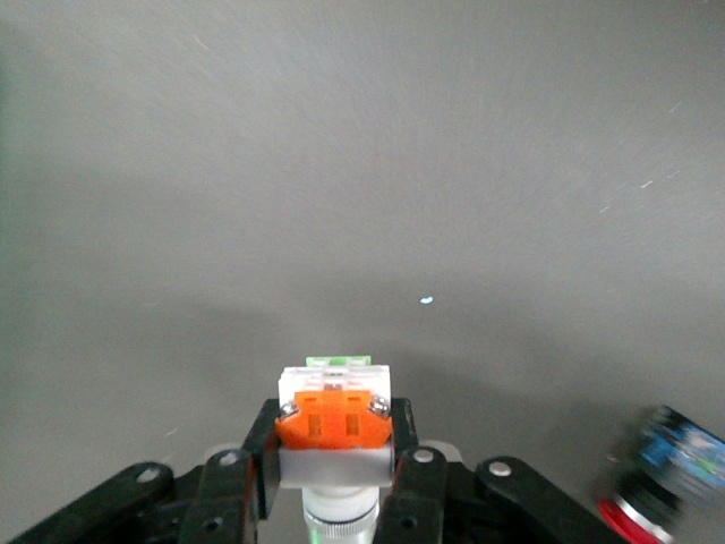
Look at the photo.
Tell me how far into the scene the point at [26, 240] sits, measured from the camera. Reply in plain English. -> The point at [26, 240] sits about 242 mm away.
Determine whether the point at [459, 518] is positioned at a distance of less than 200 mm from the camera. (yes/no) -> yes
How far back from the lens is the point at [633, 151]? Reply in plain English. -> Maybe 225 mm.
